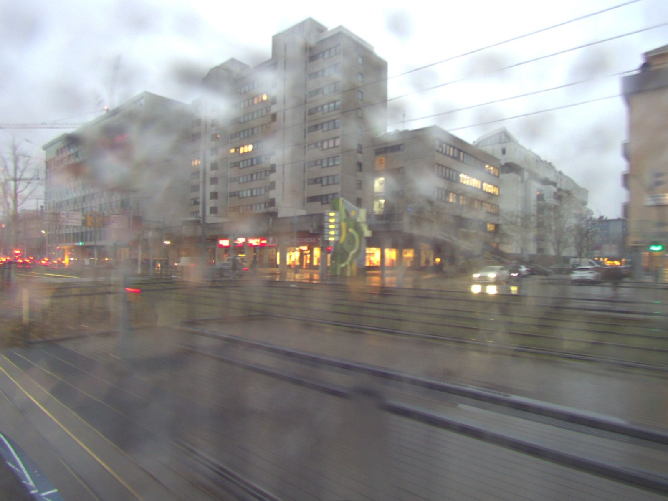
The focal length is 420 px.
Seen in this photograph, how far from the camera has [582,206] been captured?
3299 cm

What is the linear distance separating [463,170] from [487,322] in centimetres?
6154

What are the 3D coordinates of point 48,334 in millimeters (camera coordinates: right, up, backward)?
(-5001, -1428, -7470)

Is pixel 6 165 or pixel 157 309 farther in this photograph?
pixel 6 165

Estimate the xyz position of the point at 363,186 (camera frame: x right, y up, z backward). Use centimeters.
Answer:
(473, 990, -6603)

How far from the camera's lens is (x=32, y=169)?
16801mm

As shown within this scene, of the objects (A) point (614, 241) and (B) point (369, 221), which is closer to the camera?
(A) point (614, 241)

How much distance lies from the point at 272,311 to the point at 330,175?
52591 mm

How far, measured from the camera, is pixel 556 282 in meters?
12.5

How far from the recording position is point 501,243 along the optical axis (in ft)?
240

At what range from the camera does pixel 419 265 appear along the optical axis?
187 ft

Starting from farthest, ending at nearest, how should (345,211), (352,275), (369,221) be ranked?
(369,221), (352,275), (345,211)

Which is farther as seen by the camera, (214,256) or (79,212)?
(214,256)

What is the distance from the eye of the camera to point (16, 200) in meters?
16.4

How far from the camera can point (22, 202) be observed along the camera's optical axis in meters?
16.6

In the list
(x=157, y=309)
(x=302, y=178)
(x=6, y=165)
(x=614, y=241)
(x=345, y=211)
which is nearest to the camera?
(x=157, y=309)

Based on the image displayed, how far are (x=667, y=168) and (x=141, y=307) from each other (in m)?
34.1

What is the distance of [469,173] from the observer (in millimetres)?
69174

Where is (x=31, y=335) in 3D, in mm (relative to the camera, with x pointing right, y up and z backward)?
(-5234, -1433, -7392)

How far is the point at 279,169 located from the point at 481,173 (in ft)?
115

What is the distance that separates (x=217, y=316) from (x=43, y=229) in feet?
171

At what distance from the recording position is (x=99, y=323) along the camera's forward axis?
343 inches

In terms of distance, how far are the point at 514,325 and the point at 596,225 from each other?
2810 cm
